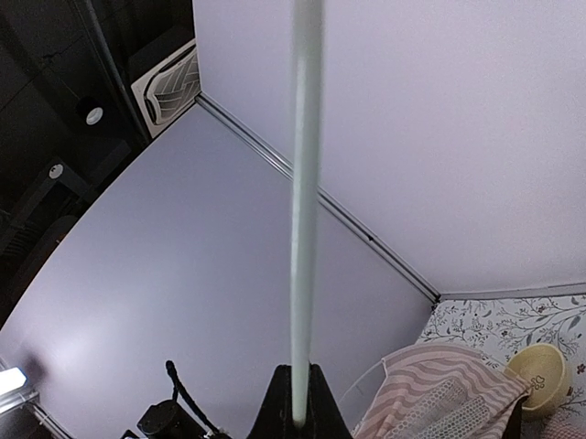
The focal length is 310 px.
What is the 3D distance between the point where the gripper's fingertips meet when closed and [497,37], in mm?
387

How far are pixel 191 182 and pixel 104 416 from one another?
2.313ft

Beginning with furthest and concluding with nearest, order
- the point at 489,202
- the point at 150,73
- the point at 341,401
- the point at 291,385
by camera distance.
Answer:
the point at 150,73, the point at 341,401, the point at 489,202, the point at 291,385

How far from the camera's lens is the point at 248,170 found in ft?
2.796

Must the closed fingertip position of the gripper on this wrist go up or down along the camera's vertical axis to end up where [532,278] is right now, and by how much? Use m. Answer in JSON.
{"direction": "down", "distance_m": 0.073}

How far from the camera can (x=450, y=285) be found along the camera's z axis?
78.8 centimetres

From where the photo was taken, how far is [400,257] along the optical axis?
861mm

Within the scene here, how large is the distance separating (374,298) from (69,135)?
9.209ft

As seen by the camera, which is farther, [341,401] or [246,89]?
[341,401]

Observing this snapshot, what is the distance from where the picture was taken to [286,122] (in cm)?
70.5

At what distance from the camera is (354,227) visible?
0.868 metres

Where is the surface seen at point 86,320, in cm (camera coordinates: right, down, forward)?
(-55.0, 27.0, 67.1)

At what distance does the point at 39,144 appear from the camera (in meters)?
1.960

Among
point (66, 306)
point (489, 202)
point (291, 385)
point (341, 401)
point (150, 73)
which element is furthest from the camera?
point (150, 73)

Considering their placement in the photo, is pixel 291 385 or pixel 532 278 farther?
pixel 532 278

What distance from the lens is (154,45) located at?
2.105m

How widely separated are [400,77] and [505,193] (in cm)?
25.1

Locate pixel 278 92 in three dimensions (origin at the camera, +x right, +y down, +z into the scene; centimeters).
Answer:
(-3.4, -26.7, 63.1)

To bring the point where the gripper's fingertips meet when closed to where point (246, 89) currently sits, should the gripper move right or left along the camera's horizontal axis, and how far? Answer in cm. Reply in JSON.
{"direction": "left", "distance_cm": 11.5}

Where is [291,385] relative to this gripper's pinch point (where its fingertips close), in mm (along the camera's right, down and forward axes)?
(-2, -6, -15)

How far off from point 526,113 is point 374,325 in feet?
2.269

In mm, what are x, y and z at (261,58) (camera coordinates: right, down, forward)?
(-66, -320, 568)

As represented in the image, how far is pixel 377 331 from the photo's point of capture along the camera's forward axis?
83.7cm

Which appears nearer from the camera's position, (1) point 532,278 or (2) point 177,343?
(1) point 532,278

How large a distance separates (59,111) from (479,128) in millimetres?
2849

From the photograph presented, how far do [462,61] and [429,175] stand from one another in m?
0.245

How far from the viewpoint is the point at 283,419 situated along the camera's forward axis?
6.4 centimetres
